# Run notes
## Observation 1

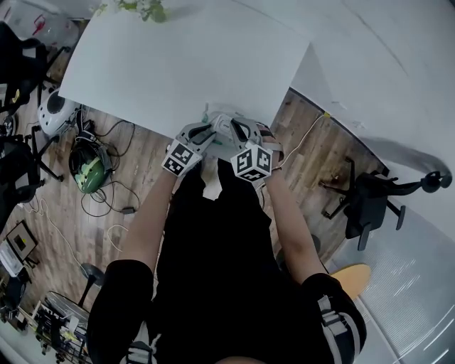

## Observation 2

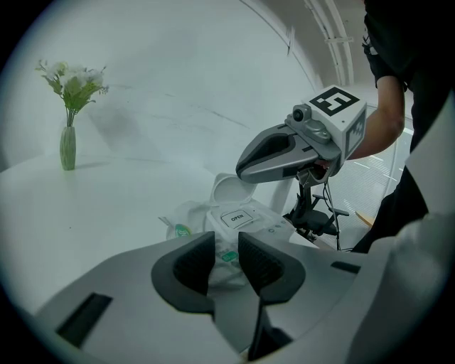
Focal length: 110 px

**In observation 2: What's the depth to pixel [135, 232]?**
12.5 cm.

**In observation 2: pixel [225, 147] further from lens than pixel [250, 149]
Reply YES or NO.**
YES.

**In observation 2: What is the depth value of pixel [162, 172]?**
37.8 cm.

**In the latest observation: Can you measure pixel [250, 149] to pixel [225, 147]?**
60.5 cm.

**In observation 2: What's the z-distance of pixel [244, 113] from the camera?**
71.1 cm.

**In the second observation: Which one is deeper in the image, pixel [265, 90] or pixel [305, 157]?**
Pixel [265, 90].

